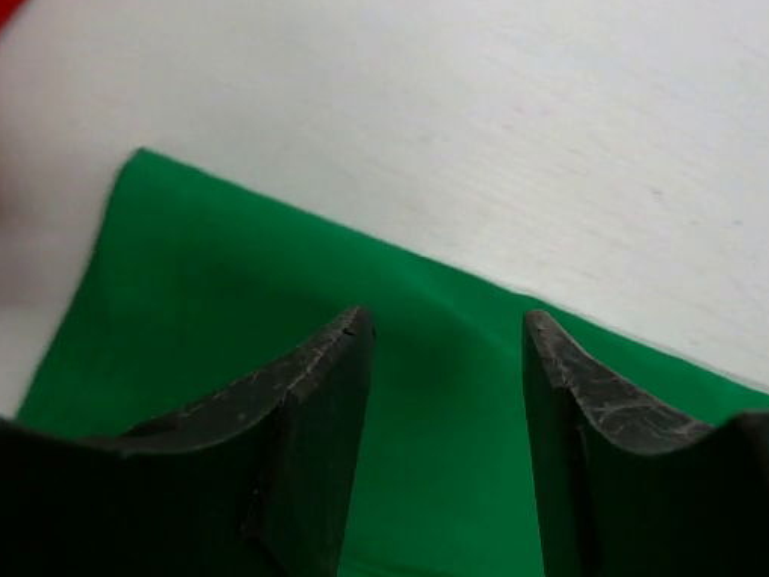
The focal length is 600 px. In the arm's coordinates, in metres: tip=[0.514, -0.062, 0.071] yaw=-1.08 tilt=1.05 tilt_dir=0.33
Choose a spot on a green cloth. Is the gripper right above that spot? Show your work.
Green cloth: at (207, 280)
Where the gripper would land: (410, 327)
Offset right in the image ≈ -0.065 m
Offset up in the image ≈ 0.014 m
Image right, in the arm's axes = (cos(yaw), sin(yaw)) = (cos(-1.08), sin(-1.08)) = (0.471, -0.882)
Image up, in the arm's axes = (-sin(yaw), cos(yaw)) = (0.882, 0.471)
Move = offset right × image right + offset up × image up = -0.065 × (0.471, -0.882) + 0.014 × (0.882, 0.471) = (-0.018, 0.064) m
Target = tip + move = (0.514, -0.062) + (-0.018, 0.064) = (0.496, 0.002) m
Length of the move = √((-0.018)² + 0.064²) = 0.066 m
Lined up (within 0.02 m)? 0.066 ≥ 0.02, so no
